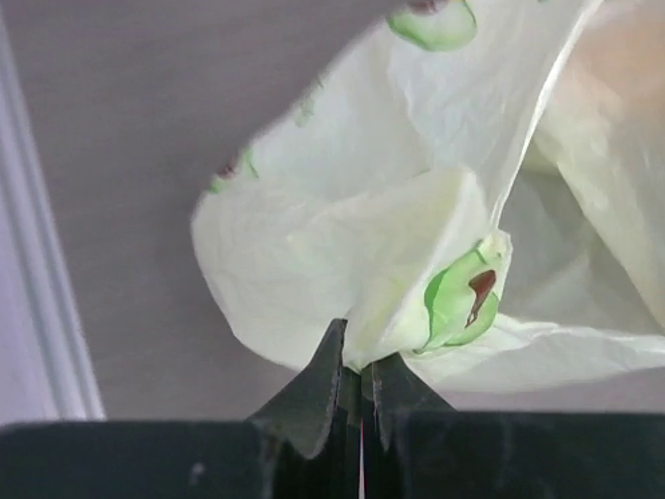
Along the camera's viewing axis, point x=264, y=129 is 48 cm out.
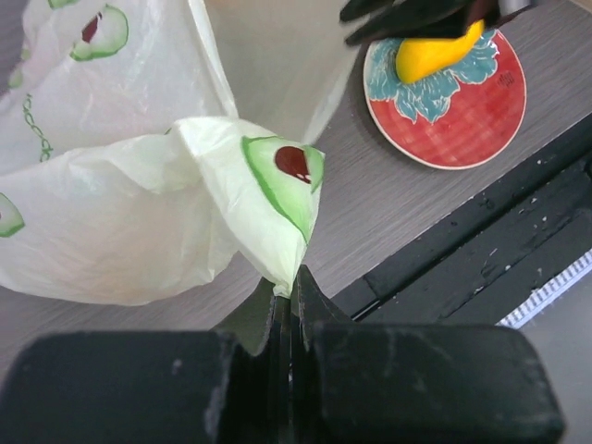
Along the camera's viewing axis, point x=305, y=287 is 11 cm out.
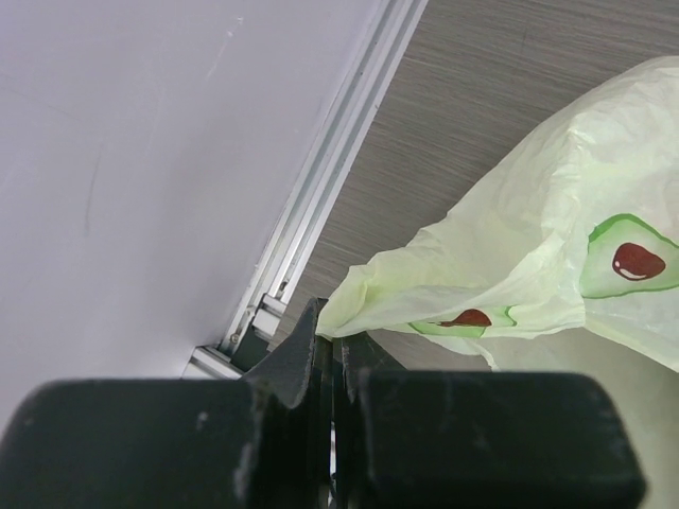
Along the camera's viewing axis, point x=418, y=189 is 44 cm out.
